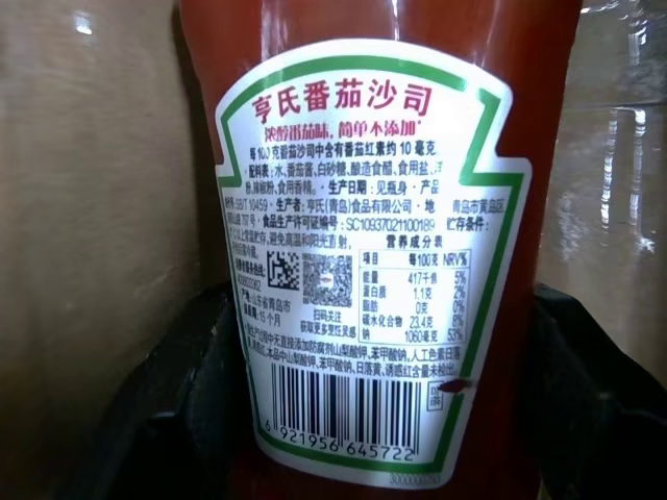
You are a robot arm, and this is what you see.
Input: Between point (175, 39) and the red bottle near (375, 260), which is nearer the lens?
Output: The red bottle near (375, 260) sits closer.
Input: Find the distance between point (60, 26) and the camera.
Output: Roughly 71 mm.
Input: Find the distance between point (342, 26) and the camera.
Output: 58 mm, roughly.
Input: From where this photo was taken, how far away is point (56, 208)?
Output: It's about 72 mm away.
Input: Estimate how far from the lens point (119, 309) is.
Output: 79 mm, roughly.
